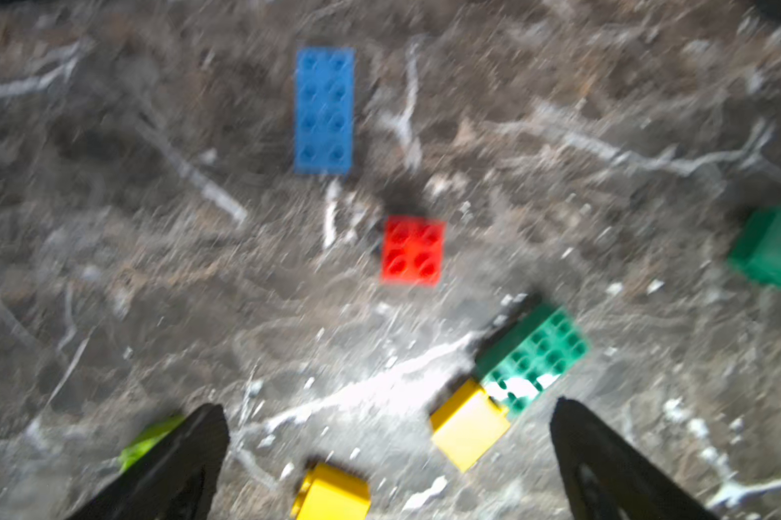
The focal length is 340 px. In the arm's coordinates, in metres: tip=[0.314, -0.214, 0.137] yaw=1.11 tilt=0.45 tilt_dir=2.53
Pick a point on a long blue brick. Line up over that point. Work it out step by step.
Long blue brick: pixel (325, 109)
Where the gripper would land: (370, 303)
Offset right in the image ≈ -0.025 m
Offset up in the image ≈ 0.111 m
Image right, in the arm's axes = (cos(yaw), sin(yaw)) = (cos(1.11), sin(1.11)) = (0.445, 0.896)
Image up, in the arm's axes = (-sin(yaw), cos(yaw)) = (-0.896, 0.445)
Move = offset right * image right + offset up * image up = -0.025 * (0.445, 0.896) + 0.111 * (-0.896, 0.445) = (-0.111, 0.027) m
New position = tip + move = (0.314, -0.214) + (-0.111, 0.027) = (0.203, -0.187) m
Length of the move = sqrt((-0.111)^2 + 0.027^2) = 0.114 m
Lined up already (within 0.02 m)? 0.114 >= 0.02, so no
